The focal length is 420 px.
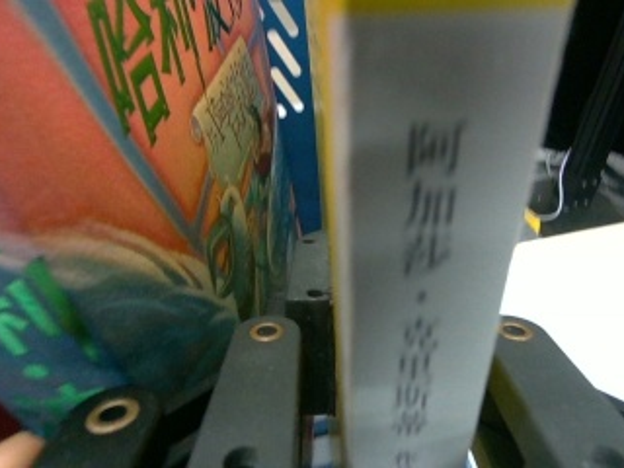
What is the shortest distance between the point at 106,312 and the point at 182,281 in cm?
2.4

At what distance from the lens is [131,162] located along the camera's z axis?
6.2 cm

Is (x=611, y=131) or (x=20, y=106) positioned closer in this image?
(x=20, y=106)

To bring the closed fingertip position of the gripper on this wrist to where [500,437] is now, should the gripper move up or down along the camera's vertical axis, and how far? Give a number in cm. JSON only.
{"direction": "down", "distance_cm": 2.5}

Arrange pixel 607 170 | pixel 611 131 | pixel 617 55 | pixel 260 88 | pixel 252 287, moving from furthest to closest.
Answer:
1. pixel 607 170
2. pixel 611 131
3. pixel 617 55
4. pixel 260 88
5. pixel 252 287

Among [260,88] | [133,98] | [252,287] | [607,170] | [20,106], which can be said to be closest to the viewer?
[20,106]

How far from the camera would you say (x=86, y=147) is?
0.165ft

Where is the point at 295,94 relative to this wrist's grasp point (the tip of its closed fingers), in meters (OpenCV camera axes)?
(-0.024, -0.080, 0.108)

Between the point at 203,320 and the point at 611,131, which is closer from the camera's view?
the point at 203,320

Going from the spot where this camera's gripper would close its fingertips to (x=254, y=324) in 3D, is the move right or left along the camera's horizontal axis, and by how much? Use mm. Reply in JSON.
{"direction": "left", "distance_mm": 25}

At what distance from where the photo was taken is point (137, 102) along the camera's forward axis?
0.216ft

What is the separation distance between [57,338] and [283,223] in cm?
15.5

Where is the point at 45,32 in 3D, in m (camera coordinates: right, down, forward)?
(-0.027, -0.021, 0.044)

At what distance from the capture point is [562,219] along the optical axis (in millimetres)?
1363

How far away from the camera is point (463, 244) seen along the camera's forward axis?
0.043m

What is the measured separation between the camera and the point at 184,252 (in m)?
0.079

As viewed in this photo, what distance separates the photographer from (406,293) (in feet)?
0.150

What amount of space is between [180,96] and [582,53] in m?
1.427

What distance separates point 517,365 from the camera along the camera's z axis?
6.2cm

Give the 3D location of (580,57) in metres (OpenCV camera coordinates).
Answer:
(0.773, -0.509, 1.172)

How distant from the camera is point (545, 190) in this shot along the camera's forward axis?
4.673 ft

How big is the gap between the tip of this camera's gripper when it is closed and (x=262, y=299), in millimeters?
40

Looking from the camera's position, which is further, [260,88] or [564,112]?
[564,112]

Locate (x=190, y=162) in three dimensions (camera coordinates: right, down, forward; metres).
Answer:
(-0.025, -0.015, 0.088)

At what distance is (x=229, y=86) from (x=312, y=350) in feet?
0.270

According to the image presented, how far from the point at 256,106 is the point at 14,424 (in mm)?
121

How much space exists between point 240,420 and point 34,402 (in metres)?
0.025
